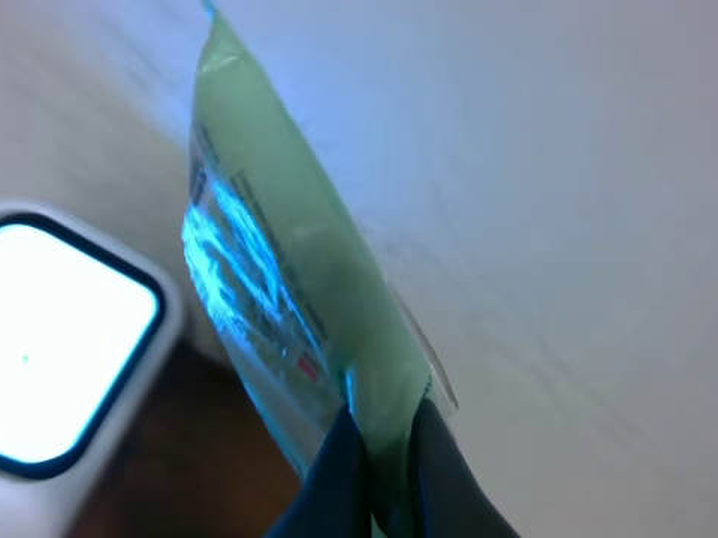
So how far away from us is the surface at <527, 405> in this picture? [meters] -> Looks like 0.307 m.
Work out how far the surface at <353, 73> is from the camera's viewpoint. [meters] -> Looks like 0.202 m.
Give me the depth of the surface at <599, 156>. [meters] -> It's roughly 0.205 m from the lens.
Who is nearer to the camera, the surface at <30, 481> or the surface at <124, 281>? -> The closer one is the surface at <30, 481>.
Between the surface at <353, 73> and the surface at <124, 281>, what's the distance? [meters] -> Somewhere around 0.131 m.
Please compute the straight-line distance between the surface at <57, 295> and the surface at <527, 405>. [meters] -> My estimate is 0.264 m.
